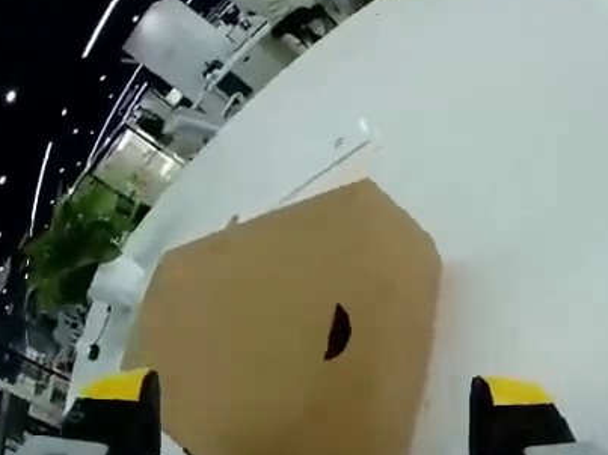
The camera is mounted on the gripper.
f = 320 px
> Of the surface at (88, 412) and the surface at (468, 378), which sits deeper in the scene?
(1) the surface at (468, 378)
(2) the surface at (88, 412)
(1)
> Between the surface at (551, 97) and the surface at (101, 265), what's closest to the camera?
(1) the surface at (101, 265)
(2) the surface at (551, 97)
(2)
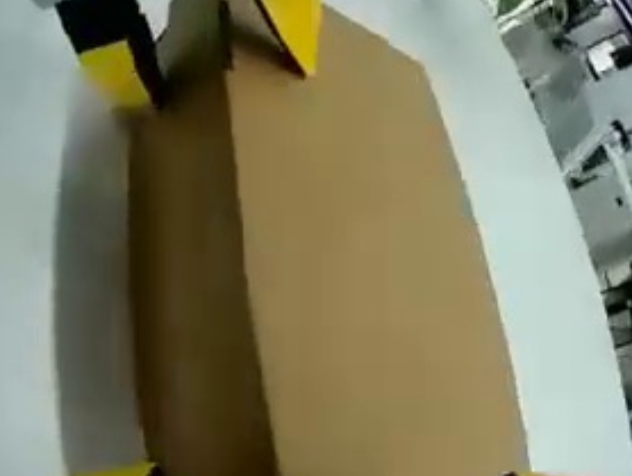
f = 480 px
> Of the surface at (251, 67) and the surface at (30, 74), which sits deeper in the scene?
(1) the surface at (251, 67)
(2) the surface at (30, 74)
(2)
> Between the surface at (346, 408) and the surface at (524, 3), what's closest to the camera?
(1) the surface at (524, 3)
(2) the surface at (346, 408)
(2)
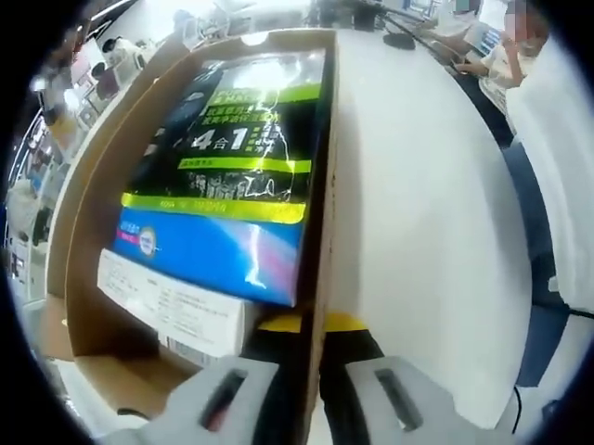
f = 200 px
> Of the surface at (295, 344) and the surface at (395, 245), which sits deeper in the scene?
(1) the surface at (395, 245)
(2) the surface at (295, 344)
(1)
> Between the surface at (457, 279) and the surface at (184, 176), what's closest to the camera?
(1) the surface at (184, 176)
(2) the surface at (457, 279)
(1)
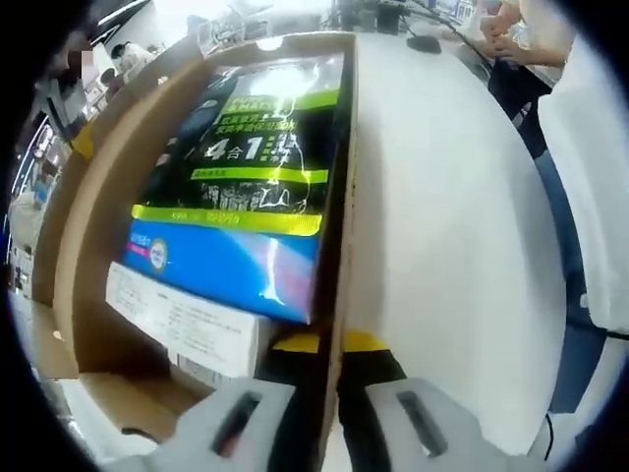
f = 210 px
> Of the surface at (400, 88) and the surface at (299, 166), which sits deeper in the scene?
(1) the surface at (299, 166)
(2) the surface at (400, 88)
(2)
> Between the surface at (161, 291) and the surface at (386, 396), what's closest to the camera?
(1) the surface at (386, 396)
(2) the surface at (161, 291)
(1)
